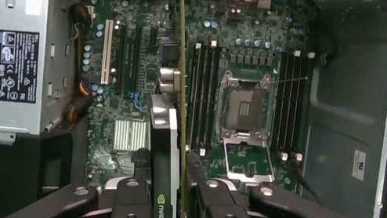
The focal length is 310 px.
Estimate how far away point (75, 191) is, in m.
0.100
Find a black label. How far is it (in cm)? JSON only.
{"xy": [9, 66], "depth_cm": 27.6}
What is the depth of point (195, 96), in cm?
42.5
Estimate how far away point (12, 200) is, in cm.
28.3
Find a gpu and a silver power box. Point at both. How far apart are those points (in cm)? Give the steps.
Gpu: at (164, 172), depth ≈ 12.8 cm
Silver power box: at (9, 30), depth ≈ 27.5 cm
Gap across the image ≈ 15.1 cm
Depth gap = 27.5 − 12.8 = 14.7 cm
Straight-line distance = √(gap across the image² + depth gap²) = √(15.1² + 14.7²) = 21.1 cm
